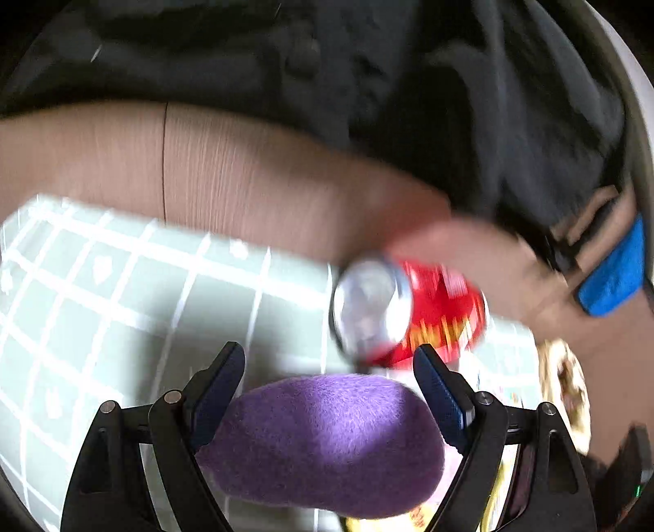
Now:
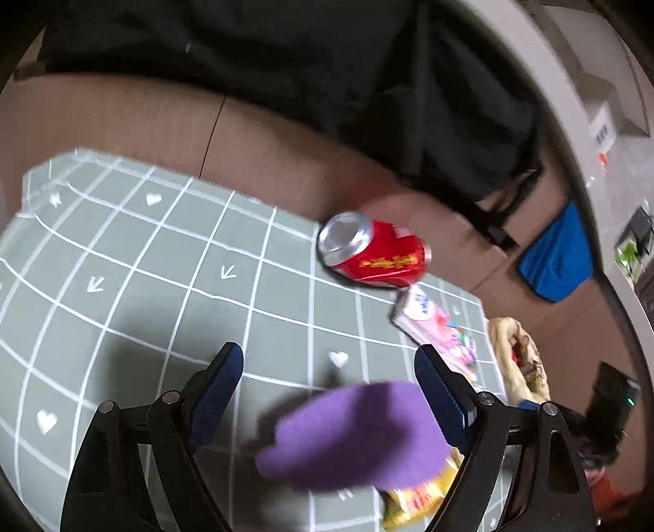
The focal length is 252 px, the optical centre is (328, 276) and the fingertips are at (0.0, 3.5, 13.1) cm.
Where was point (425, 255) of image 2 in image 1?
[484, 314]
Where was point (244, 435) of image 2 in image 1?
out of view
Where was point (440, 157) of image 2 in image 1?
[516, 180]
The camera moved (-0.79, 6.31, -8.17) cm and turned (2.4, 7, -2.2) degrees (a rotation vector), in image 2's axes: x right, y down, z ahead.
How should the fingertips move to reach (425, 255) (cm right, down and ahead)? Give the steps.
Match in image 1: (484, 314)
Lens distortion: too large to triangulate
Depth ~ 25.4 cm
Right of the camera ~ 10.4 cm
Down from the camera ~ -2.3 cm
Offset = (right, down, depth) - fingertips = (10.4, -2.3, 25.4) - (0.0, 3.5, 13.1) = (10.4, -5.8, 12.3) cm
Between the fingers? no
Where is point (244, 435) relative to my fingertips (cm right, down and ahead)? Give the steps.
Match in image 1: out of view, so can't triangulate
Depth ~ 11.8 cm
Right of the camera ~ -4.8 cm
Down from the camera ~ 9.1 cm
Offset = (right, down, depth) - fingertips = (-4.8, 9.1, 11.8) - (0.0, 3.5, 13.1) = (-4.8, 5.6, -1.3) cm
Between the fingers? no
